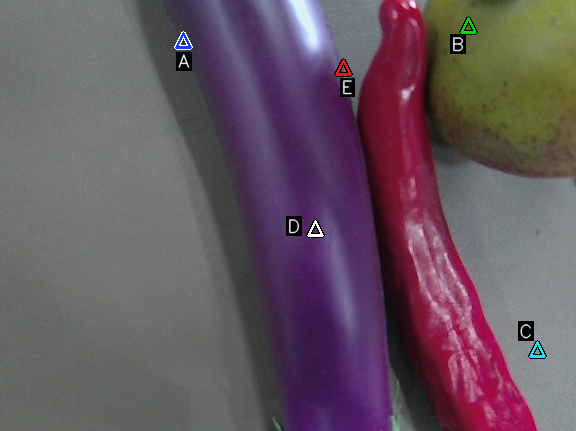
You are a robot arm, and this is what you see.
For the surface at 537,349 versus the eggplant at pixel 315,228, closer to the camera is the eggplant at pixel 315,228.
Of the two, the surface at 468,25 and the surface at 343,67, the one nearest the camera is the surface at 468,25.
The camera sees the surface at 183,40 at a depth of 13.9 cm.
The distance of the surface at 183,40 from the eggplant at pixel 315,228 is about 7.1 cm.
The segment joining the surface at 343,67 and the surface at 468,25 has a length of 4.6 cm.
